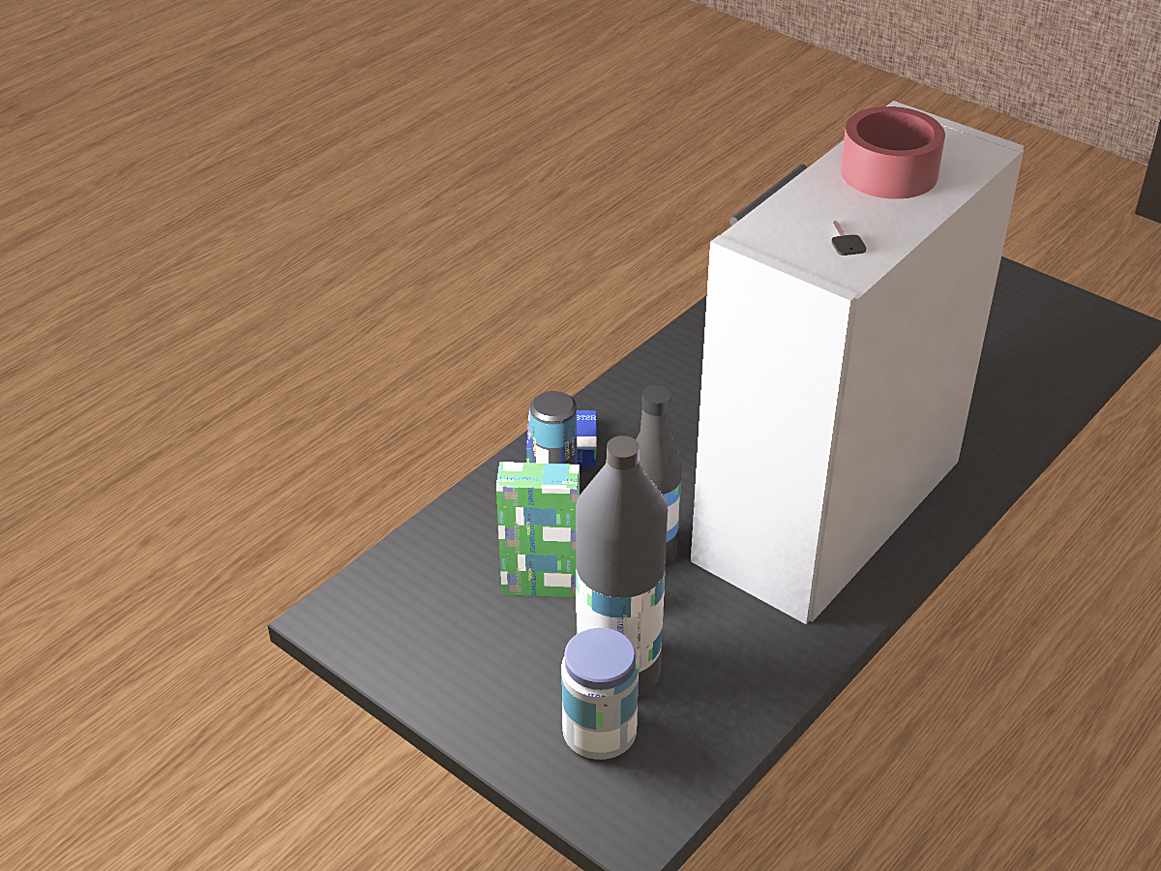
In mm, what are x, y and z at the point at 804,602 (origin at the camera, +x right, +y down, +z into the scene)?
(240, 179, 1652)

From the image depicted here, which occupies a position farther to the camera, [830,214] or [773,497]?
[773,497]

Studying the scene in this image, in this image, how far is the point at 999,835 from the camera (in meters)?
2.530

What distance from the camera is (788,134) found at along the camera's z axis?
4.240m

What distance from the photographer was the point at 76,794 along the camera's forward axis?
2599mm

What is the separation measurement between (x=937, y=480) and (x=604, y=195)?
2308mm

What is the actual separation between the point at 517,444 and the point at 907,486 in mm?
474

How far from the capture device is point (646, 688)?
62.77 inches

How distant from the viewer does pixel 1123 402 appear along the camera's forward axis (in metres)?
3.367

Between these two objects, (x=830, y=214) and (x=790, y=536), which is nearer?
(x=830, y=214)

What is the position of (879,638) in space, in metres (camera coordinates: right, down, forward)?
(0.322, 0.218, 1.659)

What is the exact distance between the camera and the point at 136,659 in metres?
2.822

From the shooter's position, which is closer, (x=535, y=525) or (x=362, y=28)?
(x=535, y=525)

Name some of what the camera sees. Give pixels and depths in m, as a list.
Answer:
- box (537,527): 1.633 m
- key (847,242): 1.454 m

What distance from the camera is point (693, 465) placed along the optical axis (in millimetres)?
1865

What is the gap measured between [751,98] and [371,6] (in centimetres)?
128.9

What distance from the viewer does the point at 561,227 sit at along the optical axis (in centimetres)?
389.2

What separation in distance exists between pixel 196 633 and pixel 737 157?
2.042 meters
